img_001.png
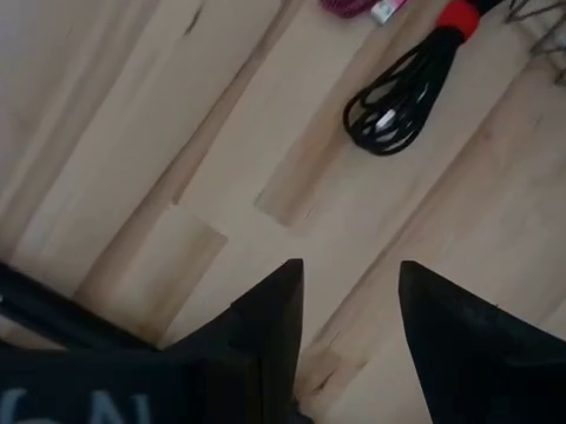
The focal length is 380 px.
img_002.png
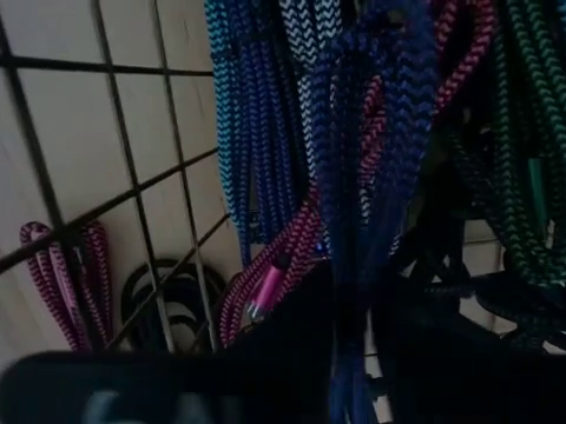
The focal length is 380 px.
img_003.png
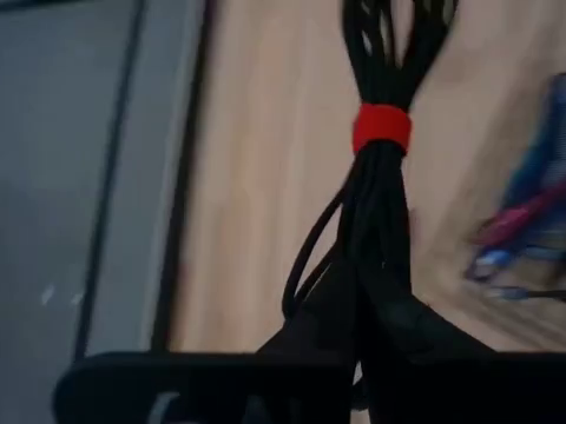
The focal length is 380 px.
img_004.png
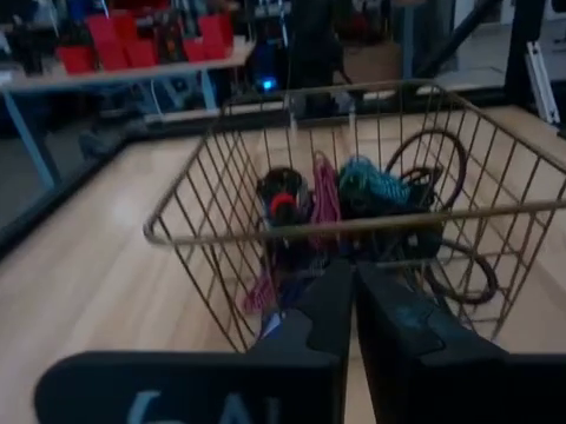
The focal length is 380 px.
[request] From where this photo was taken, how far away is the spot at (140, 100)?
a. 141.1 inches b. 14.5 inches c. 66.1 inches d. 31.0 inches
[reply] a
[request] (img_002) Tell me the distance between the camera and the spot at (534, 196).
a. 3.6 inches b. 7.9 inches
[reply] a
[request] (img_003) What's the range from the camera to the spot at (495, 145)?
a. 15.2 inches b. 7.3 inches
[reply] a
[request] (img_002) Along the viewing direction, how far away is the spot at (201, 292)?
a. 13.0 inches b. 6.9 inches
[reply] b
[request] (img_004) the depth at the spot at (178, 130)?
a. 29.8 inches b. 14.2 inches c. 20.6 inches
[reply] a
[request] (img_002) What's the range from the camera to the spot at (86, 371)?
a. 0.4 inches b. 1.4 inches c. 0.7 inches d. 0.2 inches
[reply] b
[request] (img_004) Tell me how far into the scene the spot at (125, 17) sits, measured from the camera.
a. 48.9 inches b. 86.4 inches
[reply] b
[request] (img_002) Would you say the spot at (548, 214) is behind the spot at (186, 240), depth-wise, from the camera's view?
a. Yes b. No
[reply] b
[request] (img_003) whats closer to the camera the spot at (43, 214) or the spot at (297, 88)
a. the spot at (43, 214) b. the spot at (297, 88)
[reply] b
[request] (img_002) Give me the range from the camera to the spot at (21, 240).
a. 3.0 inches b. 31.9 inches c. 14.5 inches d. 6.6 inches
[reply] d
